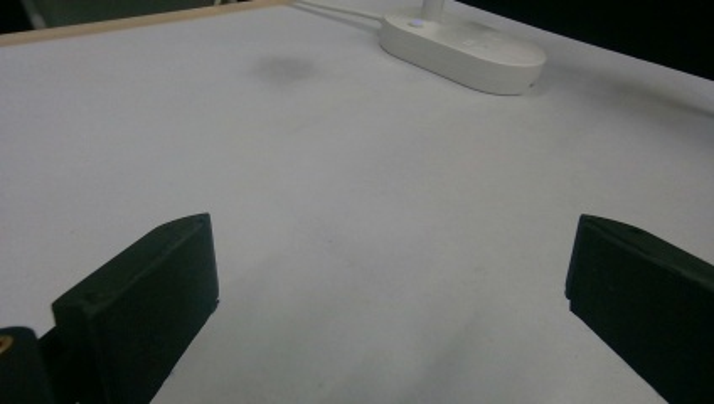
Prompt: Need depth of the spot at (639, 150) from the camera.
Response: Roughly 299mm

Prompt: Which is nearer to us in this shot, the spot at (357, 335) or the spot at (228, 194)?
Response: The spot at (357, 335)

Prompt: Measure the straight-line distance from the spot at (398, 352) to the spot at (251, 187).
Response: Roughly 125mm

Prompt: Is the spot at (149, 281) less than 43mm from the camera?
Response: No

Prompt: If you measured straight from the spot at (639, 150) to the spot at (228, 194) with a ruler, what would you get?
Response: Roughly 322mm

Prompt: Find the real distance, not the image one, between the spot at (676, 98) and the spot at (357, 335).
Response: Roughly 444mm

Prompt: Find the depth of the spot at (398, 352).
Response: Roughly 154mm

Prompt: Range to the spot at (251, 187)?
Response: Roughly 217mm

